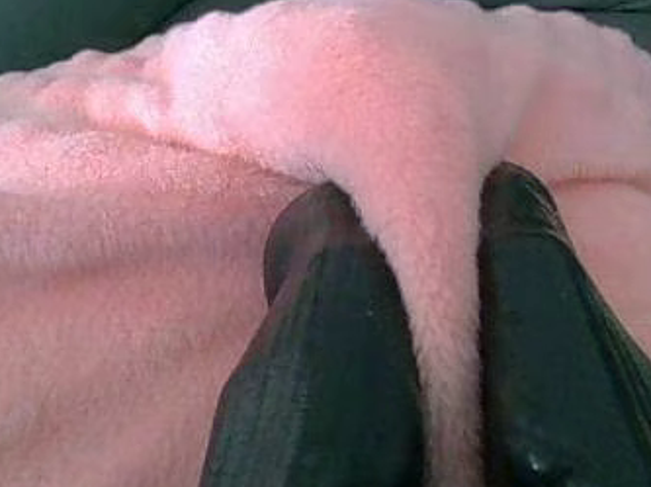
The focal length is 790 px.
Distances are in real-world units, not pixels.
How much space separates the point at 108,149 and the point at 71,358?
0.03 m

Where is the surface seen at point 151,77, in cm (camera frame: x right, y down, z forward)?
(-2.8, -2.6, 12.3)

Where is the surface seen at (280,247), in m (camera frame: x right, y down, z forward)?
(-0.004, 0.000, 0.077)

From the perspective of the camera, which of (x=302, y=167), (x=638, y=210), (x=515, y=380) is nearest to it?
(x=515, y=380)

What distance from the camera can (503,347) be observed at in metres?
0.06

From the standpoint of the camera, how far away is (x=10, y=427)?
92 mm

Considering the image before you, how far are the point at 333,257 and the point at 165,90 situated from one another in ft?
0.19

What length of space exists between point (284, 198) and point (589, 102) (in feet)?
0.20

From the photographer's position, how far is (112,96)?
12.1 centimetres

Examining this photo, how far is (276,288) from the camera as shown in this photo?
3.04 inches

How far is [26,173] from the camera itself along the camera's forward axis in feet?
0.37

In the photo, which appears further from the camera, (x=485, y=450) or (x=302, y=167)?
(x=302, y=167)

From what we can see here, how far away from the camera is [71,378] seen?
0.10 metres

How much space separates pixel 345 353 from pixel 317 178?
3.1 centimetres

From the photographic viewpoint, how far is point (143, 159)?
0.11 metres

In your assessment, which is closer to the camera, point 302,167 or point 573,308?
point 573,308

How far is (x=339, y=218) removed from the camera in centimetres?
7.3

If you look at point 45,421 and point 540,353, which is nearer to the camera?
point 540,353

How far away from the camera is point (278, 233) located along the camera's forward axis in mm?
79

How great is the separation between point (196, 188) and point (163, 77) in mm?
26

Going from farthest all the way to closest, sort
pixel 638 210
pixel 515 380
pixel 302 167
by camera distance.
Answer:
pixel 638 210, pixel 302 167, pixel 515 380

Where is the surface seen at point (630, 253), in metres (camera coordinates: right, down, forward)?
(0.044, 0.001, 0.111)
